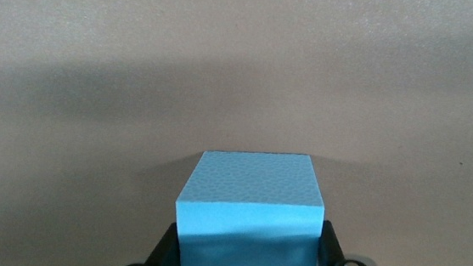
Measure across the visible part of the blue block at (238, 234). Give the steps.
Real size: about 5.7 cm
Endpoints: (178, 234), (319, 234)
Size in the image = 319 - 178 = 141 px
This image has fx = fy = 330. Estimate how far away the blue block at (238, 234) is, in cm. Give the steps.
Depth = focal length * real size / size in the image = 330 * 5.7 / 141 = 13.3 cm
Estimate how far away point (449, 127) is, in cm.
18.5
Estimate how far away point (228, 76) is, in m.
0.18
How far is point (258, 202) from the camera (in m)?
0.13
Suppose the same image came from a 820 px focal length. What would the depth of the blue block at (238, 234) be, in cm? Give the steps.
Depth = focal length * real size / size in the image = 820 * 5.7 / 141 = 33.1 cm
